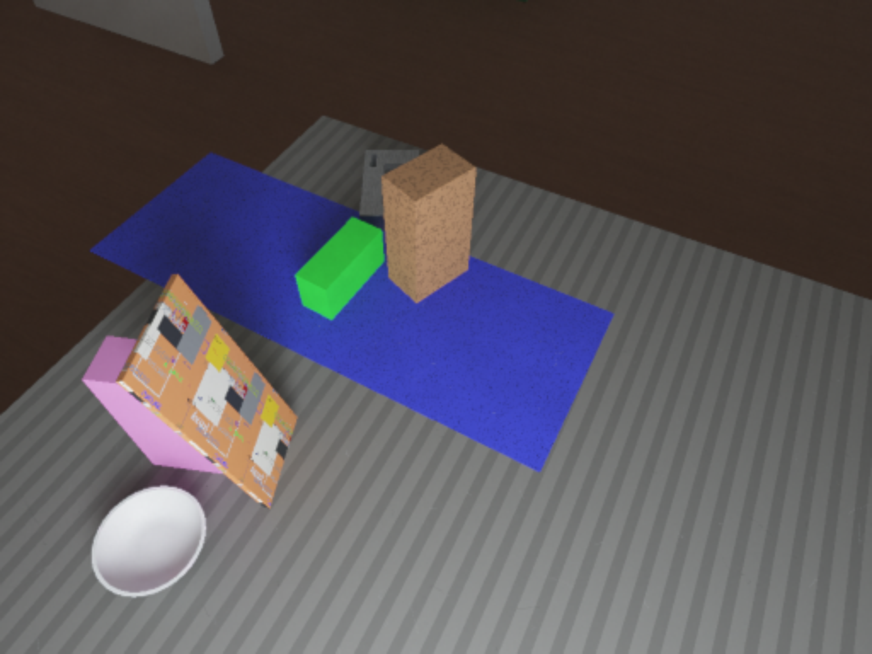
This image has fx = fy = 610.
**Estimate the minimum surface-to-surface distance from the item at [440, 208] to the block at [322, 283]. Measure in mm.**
20

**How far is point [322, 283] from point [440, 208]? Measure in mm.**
152

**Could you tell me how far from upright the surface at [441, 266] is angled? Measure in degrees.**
0

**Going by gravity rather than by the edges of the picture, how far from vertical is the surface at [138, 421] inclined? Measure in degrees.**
0

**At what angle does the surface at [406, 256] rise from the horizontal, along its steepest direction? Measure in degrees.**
90

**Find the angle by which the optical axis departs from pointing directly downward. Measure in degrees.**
37

